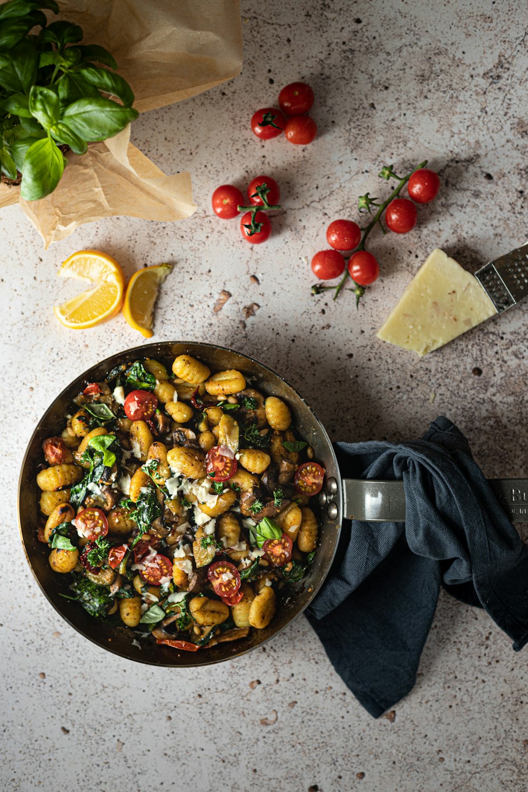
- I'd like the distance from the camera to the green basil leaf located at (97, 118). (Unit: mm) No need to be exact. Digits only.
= 491
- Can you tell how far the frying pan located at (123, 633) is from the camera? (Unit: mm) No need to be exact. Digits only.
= 623
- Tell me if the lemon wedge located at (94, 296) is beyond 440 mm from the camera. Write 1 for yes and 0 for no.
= 1
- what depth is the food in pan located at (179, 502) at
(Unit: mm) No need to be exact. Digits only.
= 602
